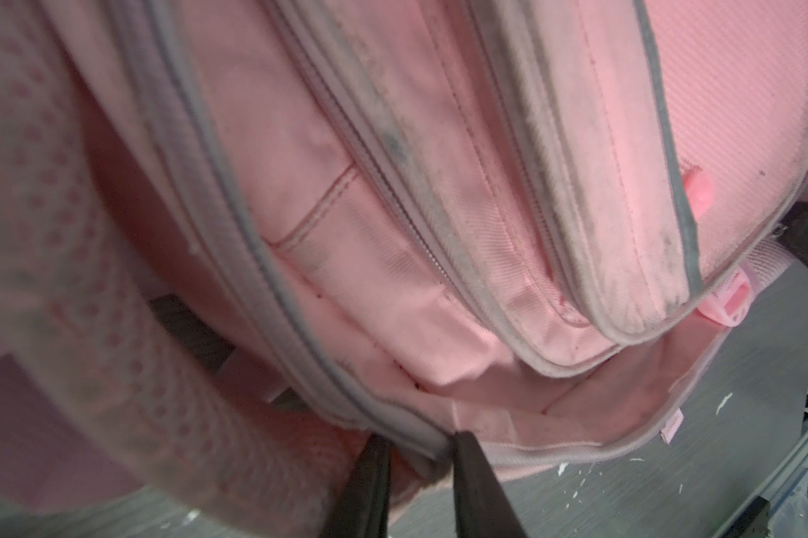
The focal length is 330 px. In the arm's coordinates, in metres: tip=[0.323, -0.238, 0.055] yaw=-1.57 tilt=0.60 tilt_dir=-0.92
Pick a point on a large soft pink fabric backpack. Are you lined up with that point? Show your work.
Large soft pink fabric backpack: pixel (461, 193)
Going straight down, the gripper lands at: (413, 458)
Offset right in the image ≈ 0.011 m
Offset up in the image ≈ 0.069 m
Image right, in the arm's axes = (cos(yaw), sin(yaw)) = (cos(-1.57), sin(-1.57)) = (0.001, -1.000)
Image up, in the arm's axes = (-sin(yaw), cos(yaw)) = (1.000, 0.001)
Move = offset right * image right + offset up * image up = 0.011 * (0.001, -1.000) + 0.069 * (1.000, 0.001) = (0.069, -0.011) m
New position = tip + move = (0.323, -0.238) + (0.069, -0.011) = (0.392, -0.249) m
Distance to move = sqrt(0.069^2 + (-0.011)^2) = 0.070 m
Lined up (within 0.02 m)? 0.070 >= 0.02, so no
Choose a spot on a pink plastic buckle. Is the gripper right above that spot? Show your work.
Pink plastic buckle: pixel (724, 306)
Going straight down, the gripper lands at: (413, 458)
Offset right in the image ≈ 0.170 m
Offset up in the image ≈ 0.024 m
Image right, in the arm's axes = (cos(yaw), sin(yaw)) = (cos(-1.57), sin(-1.57)) = (0.001, -1.000)
Image up, in the arm's axes = (-sin(yaw), cos(yaw)) = (1.000, 0.001)
Move = offset right * image right + offset up * image up = 0.170 * (0.001, -1.000) + 0.024 * (1.000, 0.001) = (0.024, -0.170) m
New position = tip + move = (0.323, -0.238) + (0.024, -0.170) = (0.347, -0.408) m
Distance to move = sqrt(0.024^2 + (-0.170)^2) = 0.172 m
Lined up (within 0.02 m)? 0.172 >= 0.02, so no
